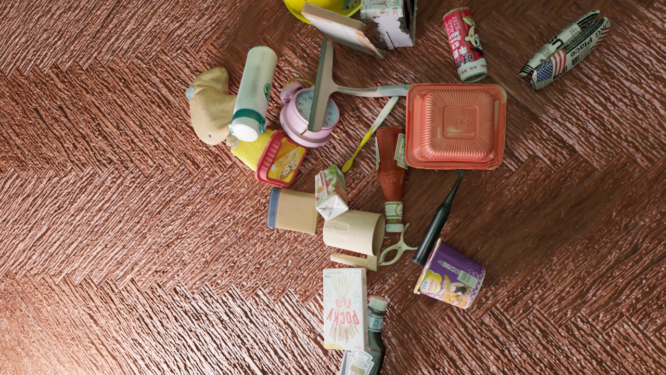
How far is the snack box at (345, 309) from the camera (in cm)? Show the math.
Edges: (343, 268), (346, 350)
Actual span ≈ 16.2 cm
Span in pixels = sqrt((346 - 343)^2 + (350 - 268)^2) = 82 px
Focal length ≈ 480 px
Depth = focal length * actual span / span in pixels = 480 * 16.2 / 82 = 94.8 cm
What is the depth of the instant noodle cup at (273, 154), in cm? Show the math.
Edges: (238, 141), (292, 181)
Actual span ≈ 14.4 cm
Span in pixels = sqrt((292 - 238)^2 + (181 - 141)^2) = 67 px
Depth = focal length * actual span / span in pixels = 480 * 14.4 / 67 = 103.2 cm
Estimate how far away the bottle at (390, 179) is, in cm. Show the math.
Edges: (389, 126), (396, 232)
Actual span ≈ 20.7 cm
Span in pixels = sqrt((396 - 389)^2 + (232 - 126)^2) = 106 px
Depth = focal length * actual span / span in pixels = 480 * 20.7 / 106 = 93.7 cm
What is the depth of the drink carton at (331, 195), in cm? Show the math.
Edges: (327, 168), (333, 218)
Actual span ≈ 9.9 cm
Span in pixels = sqrt((333 - 327)^2 + (218 - 168)^2) = 50 px
Depth = focal length * actual span / span in pixels = 480 * 9.9 / 50 = 95.0 cm
